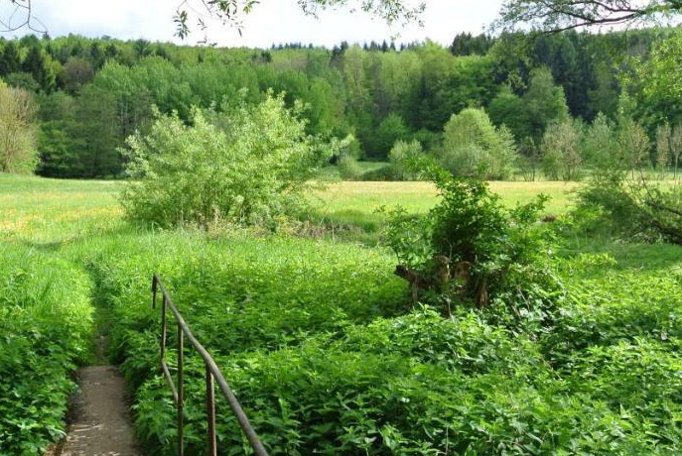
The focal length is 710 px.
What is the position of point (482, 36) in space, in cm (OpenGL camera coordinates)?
(468, 643, -2436)

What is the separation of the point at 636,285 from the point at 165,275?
7.93 metres

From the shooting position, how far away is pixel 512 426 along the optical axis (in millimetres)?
5550

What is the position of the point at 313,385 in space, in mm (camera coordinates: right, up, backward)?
(-256, -1379, -6251)

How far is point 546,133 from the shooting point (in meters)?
66.2

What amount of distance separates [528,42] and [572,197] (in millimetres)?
9484

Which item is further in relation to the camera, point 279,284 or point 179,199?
point 179,199

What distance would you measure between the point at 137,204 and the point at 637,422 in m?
17.3

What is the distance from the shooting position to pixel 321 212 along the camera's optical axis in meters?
24.1

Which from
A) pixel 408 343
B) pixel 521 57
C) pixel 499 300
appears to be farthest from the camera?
pixel 521 57

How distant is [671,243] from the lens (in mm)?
24305

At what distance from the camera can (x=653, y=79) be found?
64.4ft

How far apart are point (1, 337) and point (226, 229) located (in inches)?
435

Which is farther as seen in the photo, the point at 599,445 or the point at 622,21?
the point at 622,21

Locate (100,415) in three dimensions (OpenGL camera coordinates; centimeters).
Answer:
(-238, -186, -687)

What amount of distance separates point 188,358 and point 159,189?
13391 mm

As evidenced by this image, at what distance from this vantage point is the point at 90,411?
22.9 feet

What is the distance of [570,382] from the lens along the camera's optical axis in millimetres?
7337

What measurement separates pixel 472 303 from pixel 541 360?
5.43 feet

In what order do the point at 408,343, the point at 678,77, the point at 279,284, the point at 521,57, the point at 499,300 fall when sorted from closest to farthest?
the point at 408,343 < the point at 499,300 < the point at 279,284 < the point at 678,77 < the point at 521,57

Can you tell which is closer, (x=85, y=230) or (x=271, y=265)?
(x=271, y=265)

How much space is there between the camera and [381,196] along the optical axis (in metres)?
41.5

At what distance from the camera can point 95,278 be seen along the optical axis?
14.2m
